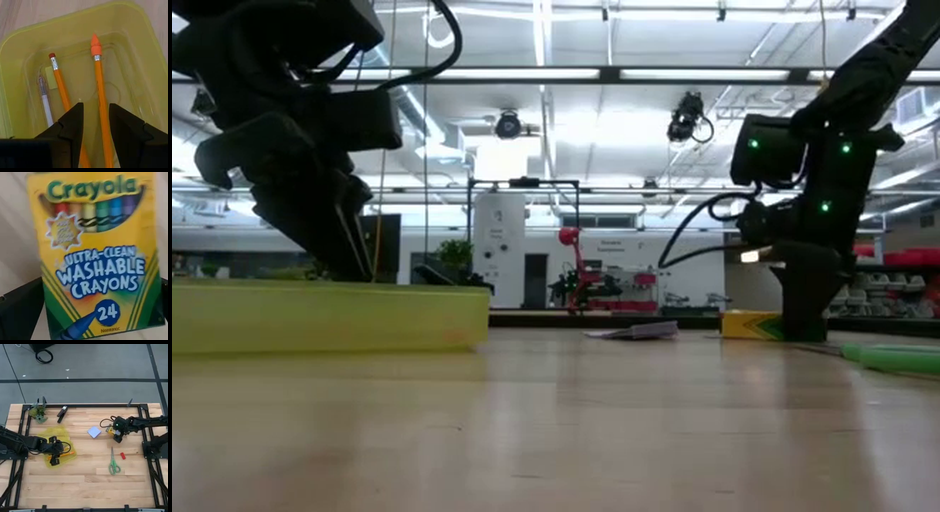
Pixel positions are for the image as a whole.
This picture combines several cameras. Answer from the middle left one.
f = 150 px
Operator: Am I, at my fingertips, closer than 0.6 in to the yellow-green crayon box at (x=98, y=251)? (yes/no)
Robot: no
